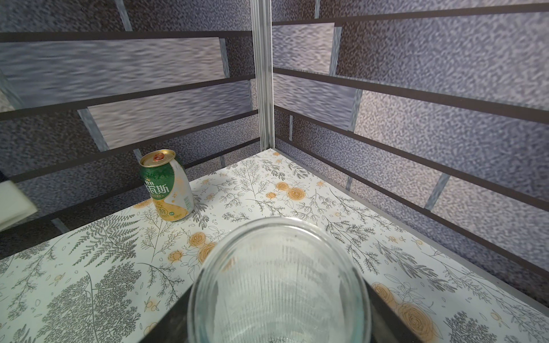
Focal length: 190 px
how far is the green can off the gripper centerline, left or right? (Unit: cm) No need to be exact. Use signs: + is left. -> 19
How far ahead of the fingertips is the green can, measured along the gripper's pointing direction? (Unit: cm) No need to be exact. -> 21
